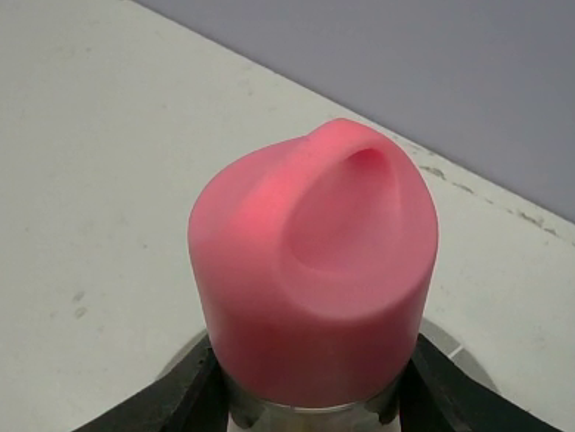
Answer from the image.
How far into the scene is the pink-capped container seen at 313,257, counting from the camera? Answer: roughly 10 cm
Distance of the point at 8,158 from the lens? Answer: roughly 42 cm
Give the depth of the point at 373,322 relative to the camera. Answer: roughly 9 cm
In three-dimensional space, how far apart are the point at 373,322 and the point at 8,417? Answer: roughly 28 cm
